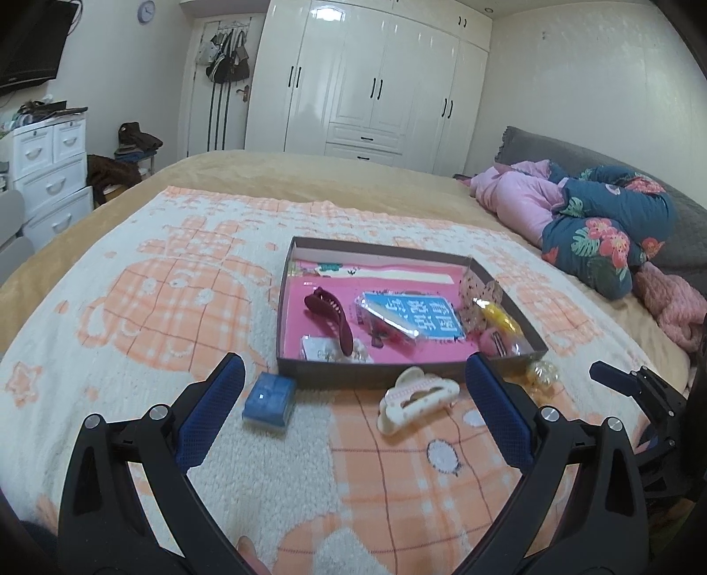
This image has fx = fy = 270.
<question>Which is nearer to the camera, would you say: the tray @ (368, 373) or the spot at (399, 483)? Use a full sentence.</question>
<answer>Measured from the camera, the closer of the tray @ (368, 373) and the spot at (399, 483) is the spot at (399, 483).</answer>
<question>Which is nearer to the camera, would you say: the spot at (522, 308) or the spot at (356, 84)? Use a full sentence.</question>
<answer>Measured from the camera, the closer of the spot at (522, 308) and the spot at (356, 84) is the spot at (522, 308).</answer>
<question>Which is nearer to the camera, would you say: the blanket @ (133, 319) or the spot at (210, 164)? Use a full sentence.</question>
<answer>Measured from the camera, the closer of the blanket @ (133, 319) and the spot at (210, 164) is the blanket @ (133, 319).</answer>
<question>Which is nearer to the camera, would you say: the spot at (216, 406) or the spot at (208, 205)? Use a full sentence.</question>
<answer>Measured from the camera, the closer of the spot at (216, 406) and the spot at (208, 205) is the spot at (216, 406).</answer>
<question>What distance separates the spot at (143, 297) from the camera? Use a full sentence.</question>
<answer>The image puts the spot at (143, 297) at a depth of 25.8 cm.</answer>
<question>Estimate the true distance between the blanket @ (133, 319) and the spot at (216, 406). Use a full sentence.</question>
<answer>The blanket @ (133, 319) and the spot at (216, 406) are 24.9 cm apart.</answer>
